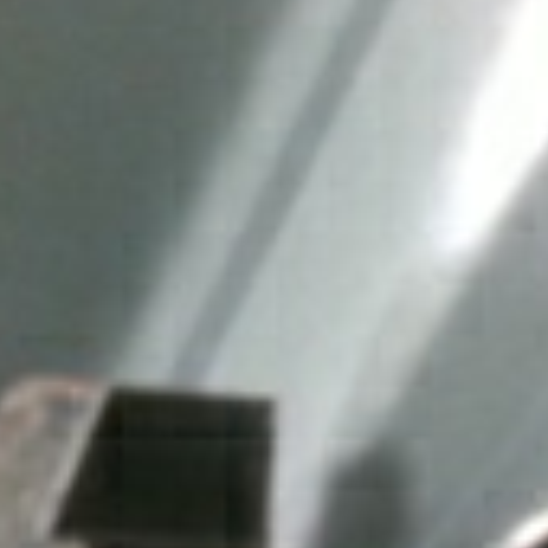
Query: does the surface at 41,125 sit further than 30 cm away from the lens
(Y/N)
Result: N
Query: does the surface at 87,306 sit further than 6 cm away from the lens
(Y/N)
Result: Y
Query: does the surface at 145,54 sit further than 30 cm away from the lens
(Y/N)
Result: N
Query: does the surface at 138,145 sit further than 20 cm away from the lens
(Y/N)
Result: N
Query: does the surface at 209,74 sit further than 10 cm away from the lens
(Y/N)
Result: Y
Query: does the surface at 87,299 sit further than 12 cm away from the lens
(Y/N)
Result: Y
